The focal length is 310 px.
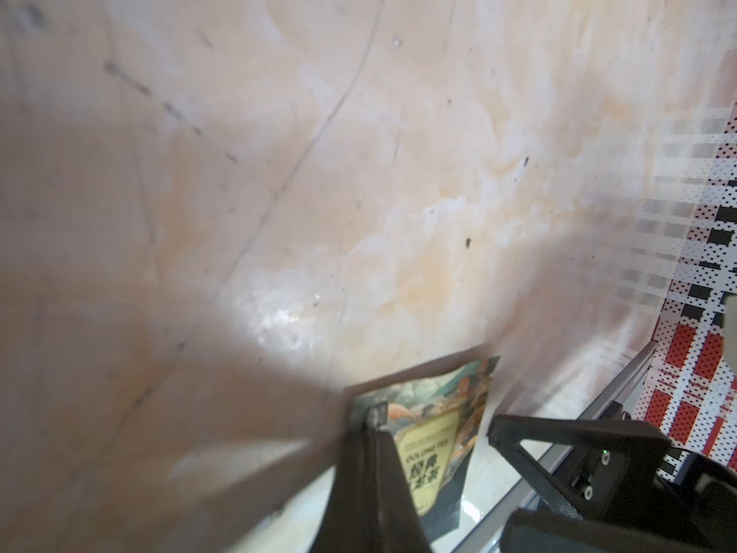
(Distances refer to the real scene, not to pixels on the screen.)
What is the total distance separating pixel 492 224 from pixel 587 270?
0.13 m

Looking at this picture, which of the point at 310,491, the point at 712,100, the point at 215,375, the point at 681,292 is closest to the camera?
the point at 215,375

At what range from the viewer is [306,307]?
0.08m

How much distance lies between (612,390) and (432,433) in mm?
361

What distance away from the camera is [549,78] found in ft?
0.39

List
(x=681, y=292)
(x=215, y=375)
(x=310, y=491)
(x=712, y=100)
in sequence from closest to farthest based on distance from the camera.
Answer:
(x=215, y=375), (x=310, y=491), (x=712, y=100), (x=681, y=292)

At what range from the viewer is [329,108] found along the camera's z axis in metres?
0.07

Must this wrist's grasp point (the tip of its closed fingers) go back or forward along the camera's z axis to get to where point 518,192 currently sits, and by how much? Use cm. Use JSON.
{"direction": "forward", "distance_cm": 3.0}

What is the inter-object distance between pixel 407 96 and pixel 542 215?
0.10 metres

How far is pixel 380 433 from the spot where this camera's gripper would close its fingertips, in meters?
0.008

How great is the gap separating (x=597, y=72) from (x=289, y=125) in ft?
0.51

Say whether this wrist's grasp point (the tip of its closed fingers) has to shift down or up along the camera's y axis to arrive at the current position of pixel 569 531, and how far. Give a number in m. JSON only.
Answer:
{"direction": "down", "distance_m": 0.027}

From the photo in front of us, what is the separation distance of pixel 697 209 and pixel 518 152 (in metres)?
0.55

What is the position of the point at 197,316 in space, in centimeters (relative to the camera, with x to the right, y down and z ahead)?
(-3.4, 0.8, 6.2)

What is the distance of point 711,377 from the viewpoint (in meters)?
0.47

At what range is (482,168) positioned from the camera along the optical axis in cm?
10.7

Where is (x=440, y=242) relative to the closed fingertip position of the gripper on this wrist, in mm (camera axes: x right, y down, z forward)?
(25, -60, 8)

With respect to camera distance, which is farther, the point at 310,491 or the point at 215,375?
the point at 310,491

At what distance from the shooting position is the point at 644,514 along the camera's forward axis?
0.16m

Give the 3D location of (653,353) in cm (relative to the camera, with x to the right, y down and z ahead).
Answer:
(46.7, 11.7, 51.4)

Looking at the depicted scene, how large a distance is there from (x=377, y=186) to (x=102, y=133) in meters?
0.06

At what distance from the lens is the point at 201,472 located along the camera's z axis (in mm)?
71

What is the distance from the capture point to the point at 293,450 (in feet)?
0.29

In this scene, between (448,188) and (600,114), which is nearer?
(448,188)

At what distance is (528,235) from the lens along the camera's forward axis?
14.1 centimetres

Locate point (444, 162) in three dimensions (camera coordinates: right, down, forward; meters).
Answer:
(0.023, -0.033, 0.094)

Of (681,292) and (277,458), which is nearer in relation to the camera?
(277,458)
